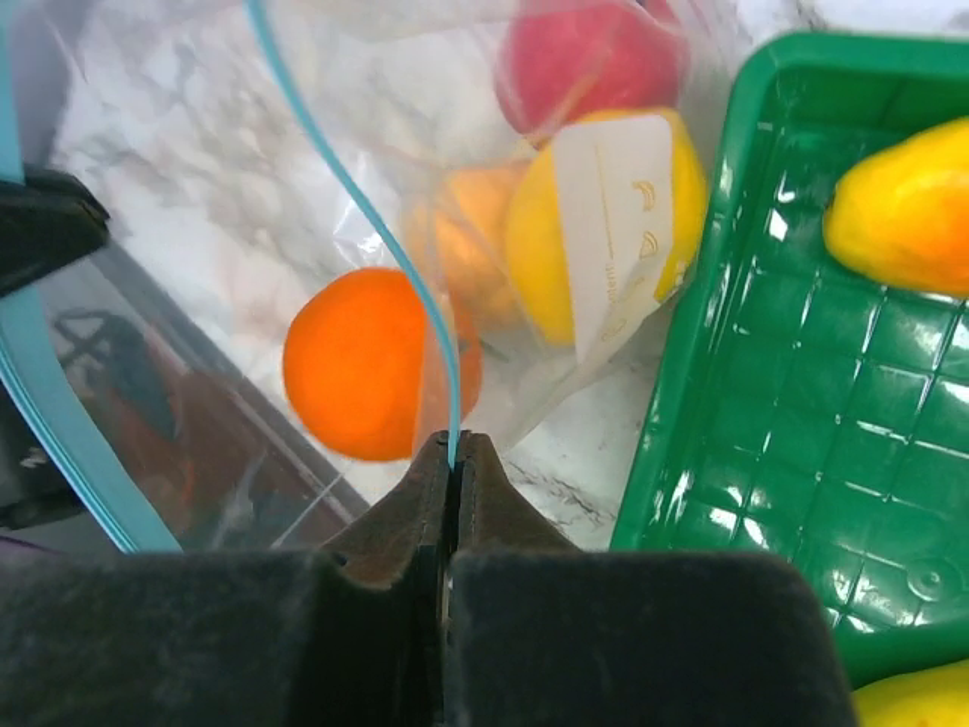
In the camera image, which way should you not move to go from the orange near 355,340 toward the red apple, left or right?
left
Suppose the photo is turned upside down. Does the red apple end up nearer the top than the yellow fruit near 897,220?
no
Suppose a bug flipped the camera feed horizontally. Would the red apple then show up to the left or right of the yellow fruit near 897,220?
right
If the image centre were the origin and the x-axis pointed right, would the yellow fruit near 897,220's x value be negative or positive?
positive
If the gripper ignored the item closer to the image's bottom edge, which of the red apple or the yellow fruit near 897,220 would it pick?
the red apple
